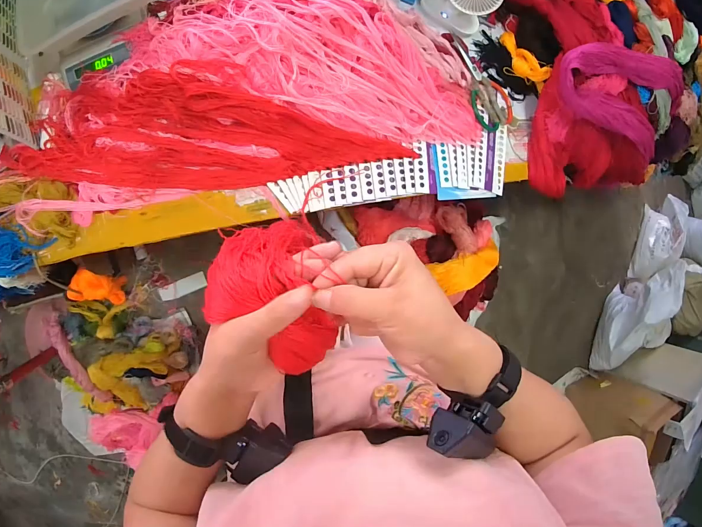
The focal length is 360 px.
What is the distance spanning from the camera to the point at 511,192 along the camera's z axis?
1443mm

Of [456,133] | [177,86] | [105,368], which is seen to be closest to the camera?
[177,86]

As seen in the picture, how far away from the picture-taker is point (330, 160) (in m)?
0.594

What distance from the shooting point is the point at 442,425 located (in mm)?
227

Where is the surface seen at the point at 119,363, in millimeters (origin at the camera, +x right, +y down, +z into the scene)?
(-695, 326, 919)

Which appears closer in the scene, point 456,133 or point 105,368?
point 456,133

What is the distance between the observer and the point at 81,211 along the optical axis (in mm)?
487

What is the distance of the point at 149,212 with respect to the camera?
53.7cm

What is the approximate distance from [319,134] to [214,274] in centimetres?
38.6

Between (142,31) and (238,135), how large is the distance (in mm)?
263

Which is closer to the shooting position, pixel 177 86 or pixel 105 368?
pixel 177 86

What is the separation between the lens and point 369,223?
1116mm

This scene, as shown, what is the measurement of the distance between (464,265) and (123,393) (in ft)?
3.709

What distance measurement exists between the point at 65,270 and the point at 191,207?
19.38 inches

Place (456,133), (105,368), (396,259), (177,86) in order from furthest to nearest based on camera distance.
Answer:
(105,368), (456,133), (177,86), (396,259)

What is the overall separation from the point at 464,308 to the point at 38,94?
120.9cm

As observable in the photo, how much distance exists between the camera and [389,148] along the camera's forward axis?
2.015ft

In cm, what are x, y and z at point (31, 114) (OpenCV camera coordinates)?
(-57.0, -26.5, 42.1)

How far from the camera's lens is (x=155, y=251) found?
1062mm

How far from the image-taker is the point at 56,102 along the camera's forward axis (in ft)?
1.418

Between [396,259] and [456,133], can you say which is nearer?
[396,259]

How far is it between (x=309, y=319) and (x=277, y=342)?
0.090ft

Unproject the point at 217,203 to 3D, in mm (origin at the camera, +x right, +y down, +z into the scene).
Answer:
(-223, -100, 574)
